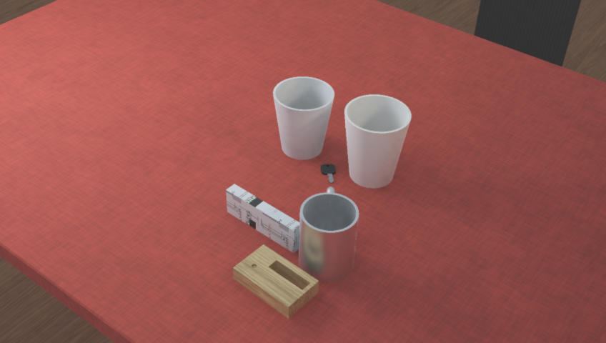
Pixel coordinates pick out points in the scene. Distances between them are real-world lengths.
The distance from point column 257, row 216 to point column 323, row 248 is 4.6 in.
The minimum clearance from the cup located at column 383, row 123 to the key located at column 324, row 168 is 0.7 in.
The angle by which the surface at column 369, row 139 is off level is 83 deg.
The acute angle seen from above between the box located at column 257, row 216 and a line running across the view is 40 deg.
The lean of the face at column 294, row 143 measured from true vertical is 8 deg.
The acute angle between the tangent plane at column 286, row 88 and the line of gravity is 8 deg.
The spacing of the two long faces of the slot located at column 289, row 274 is 0.6 in.
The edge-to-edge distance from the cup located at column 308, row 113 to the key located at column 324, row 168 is 0.8 in.
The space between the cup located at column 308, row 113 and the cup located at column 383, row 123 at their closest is 1.1 in.
